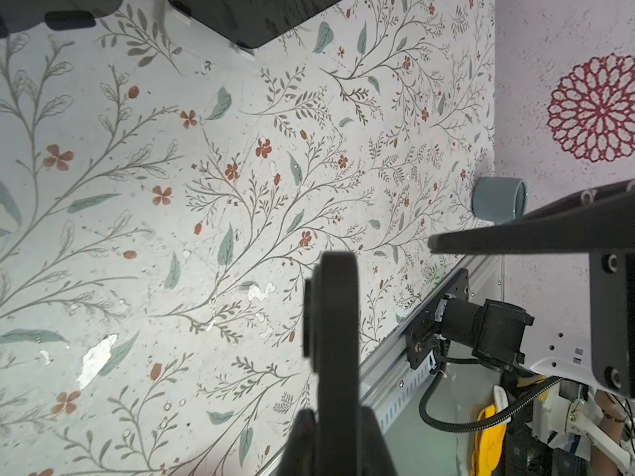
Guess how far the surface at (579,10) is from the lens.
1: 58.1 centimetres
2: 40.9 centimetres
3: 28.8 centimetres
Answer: 1
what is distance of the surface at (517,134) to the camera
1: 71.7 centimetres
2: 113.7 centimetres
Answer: 1
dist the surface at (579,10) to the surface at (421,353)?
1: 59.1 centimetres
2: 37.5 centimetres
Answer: 1
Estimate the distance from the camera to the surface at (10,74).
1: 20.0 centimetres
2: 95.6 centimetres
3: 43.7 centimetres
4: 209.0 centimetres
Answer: 1
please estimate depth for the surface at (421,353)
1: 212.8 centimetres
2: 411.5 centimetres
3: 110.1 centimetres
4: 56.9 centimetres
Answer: 4
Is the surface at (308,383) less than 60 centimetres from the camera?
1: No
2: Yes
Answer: 2
